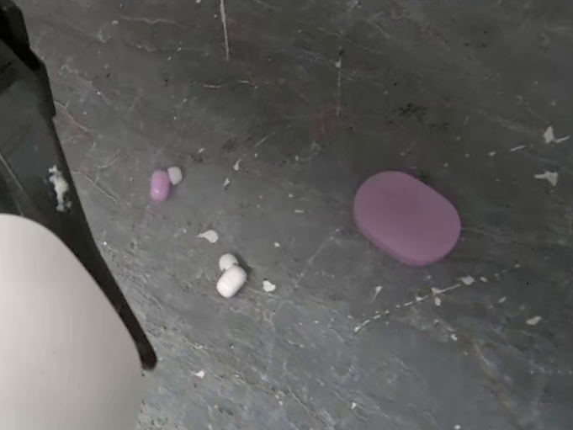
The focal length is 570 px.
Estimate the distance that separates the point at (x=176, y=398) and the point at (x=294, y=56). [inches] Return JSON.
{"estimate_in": 9.6}
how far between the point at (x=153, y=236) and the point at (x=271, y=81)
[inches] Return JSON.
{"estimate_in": 5.3}
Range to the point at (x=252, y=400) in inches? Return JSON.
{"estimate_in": 15.0}
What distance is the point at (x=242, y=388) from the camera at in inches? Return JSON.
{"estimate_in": 15.1}
